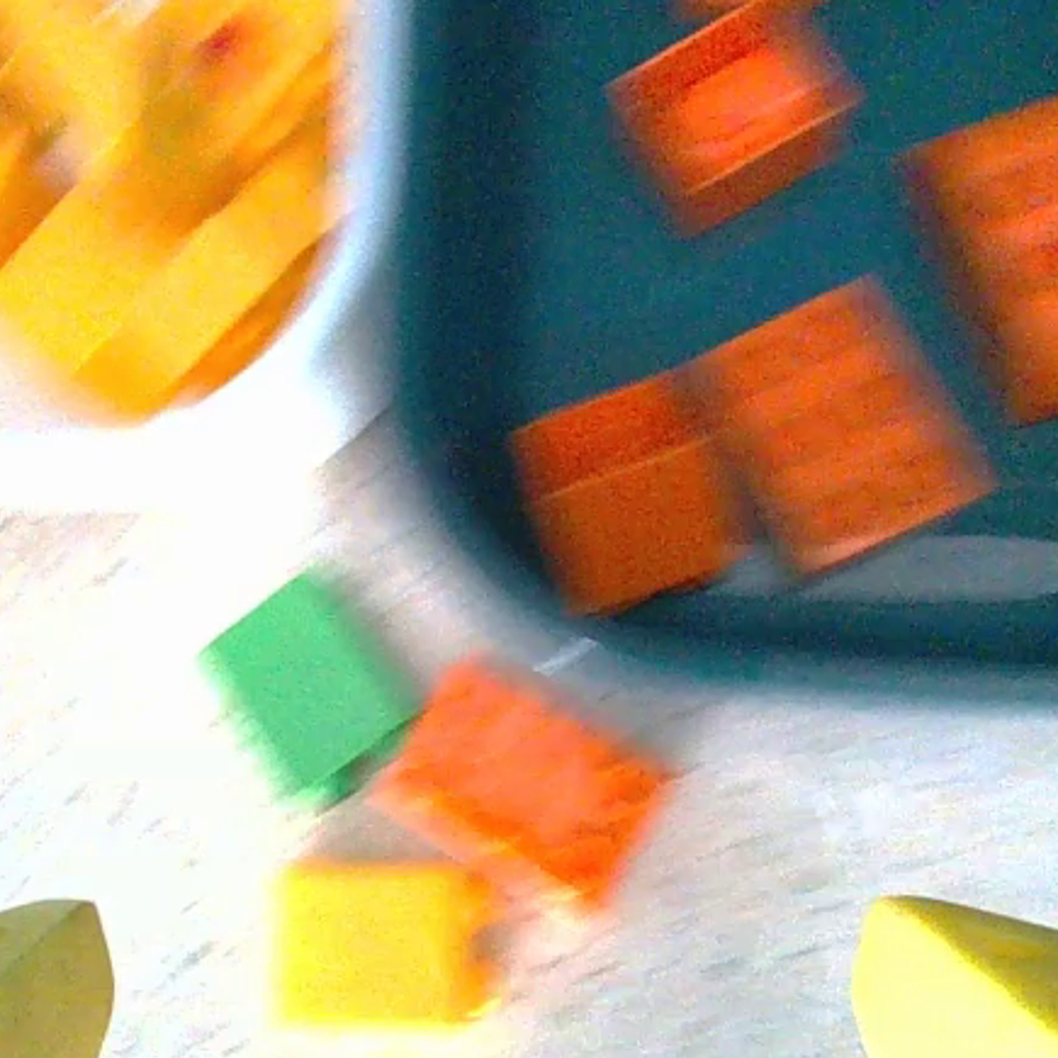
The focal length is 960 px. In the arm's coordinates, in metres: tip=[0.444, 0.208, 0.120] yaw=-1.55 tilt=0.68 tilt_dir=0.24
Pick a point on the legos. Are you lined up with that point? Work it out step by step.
Legos: pixel (524, 784)
Where the gripper would land if lowered vertically: (560, 870)
Gap right in the picture ≈ -0.007 m
Gap up in the picture ≈ 0.016 m
Picture right, in the arm's axes = (cos(yaw), sin(yaw)) = (cos(-1.55), sin(-1.55)) = (0.021, -1.000)
Picture up, in the arm's axes = (-sin(yaw), cos(yaw)) = (1.000, 0.021)
Move = gap right × picture right + gap up × picture up = -0.007 × (0.021, -1.000) + 0.016 × (1.000, 0.021) = (0.016, 0.007) m
Goal = tip + move = (0.444, 0.208) + (0.016, 0.007) = (0.460, 0.215) m
Distance to move = √(0.016² + 0.007²) = 0.017 m
Lined up (within 0.02 m)? 0.017 < 0.02, so yes
